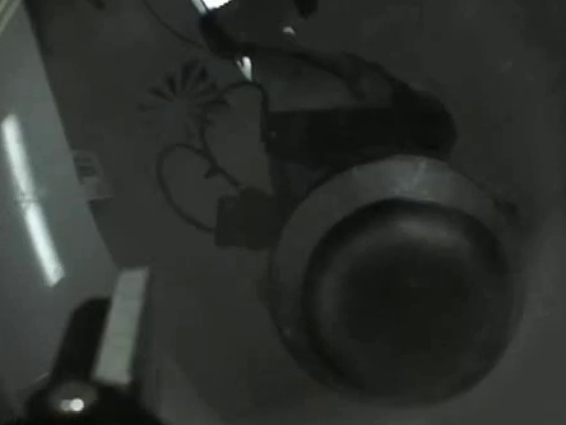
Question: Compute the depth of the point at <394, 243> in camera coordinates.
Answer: It's about 8.3 in away.

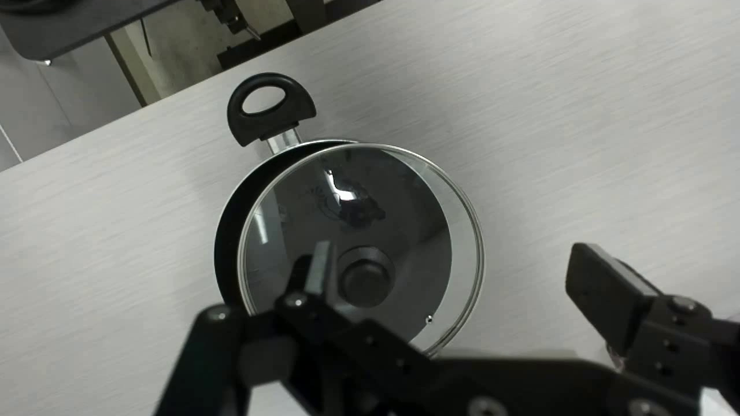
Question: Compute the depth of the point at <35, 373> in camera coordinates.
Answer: It's about 22.0 in away.

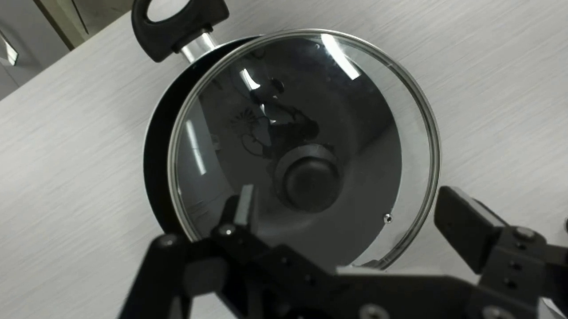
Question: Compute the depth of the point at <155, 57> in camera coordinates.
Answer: It's about 11.5 in away.

